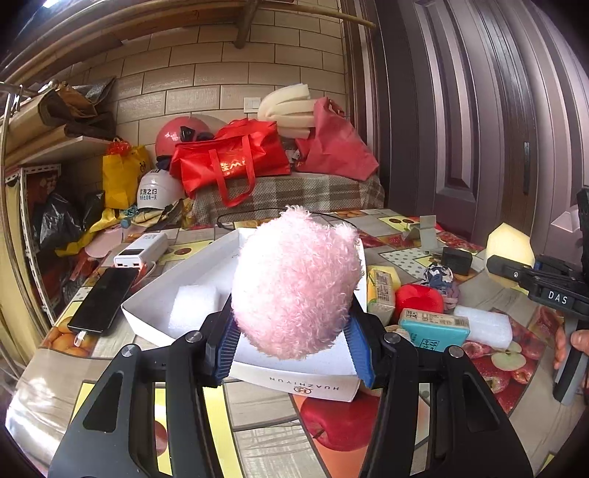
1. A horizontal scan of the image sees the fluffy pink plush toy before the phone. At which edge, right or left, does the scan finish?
left
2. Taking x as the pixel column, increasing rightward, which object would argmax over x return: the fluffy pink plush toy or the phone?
the fluffy pink plush toy
